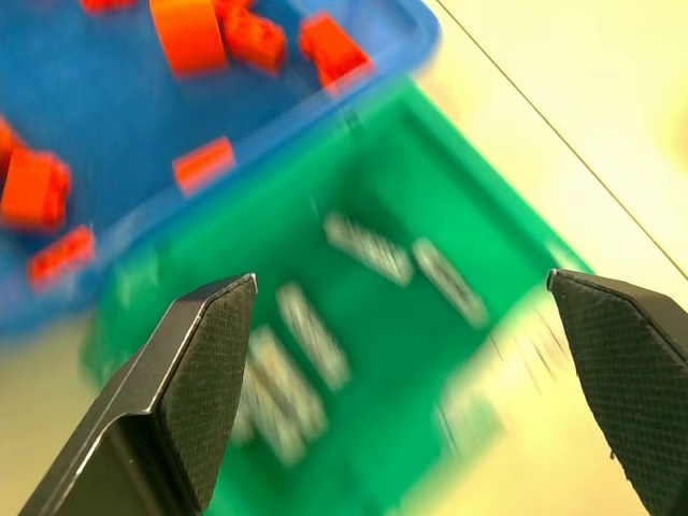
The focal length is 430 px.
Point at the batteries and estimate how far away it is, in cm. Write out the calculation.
Pixel: (312, 334)
Opposite edges: (280, 287), (344, 383)
Apparent size = sqrt((344 - 280)^2 + (383 - 287)^2) = 115 px
Real size ≈ 5.4 cm
Distance from the camera = focal length * real size / apparent size = 430 * 5.4 / 115 = 20.2 cm
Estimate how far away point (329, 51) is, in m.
0.229
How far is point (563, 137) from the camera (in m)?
0.264
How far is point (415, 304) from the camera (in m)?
0.213
